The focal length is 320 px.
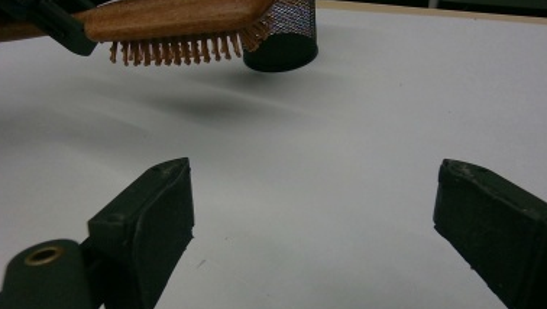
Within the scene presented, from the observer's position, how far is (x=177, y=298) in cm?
16.2

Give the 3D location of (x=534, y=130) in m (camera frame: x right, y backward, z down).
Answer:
(0.185, -0.213, -0.017)

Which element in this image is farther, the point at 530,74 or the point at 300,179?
the point at 530,74

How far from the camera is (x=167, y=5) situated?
0.760 feet

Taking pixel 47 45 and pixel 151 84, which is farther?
pixel 47 45

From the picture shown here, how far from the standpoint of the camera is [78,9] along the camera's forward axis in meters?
0.253

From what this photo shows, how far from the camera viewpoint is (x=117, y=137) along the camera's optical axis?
0.891 feet

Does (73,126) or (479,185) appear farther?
(73,126)

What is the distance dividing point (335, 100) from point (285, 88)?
0.050 meters

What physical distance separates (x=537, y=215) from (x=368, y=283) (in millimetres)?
102

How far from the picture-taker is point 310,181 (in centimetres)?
20.7

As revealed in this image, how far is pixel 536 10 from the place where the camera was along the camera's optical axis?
1.292m

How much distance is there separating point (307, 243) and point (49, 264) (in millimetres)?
135

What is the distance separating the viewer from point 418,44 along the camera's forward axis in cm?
32.7

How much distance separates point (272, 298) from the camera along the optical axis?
0.508ft

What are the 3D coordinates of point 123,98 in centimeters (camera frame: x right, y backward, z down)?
(-14.9, -31.8, -5.5)
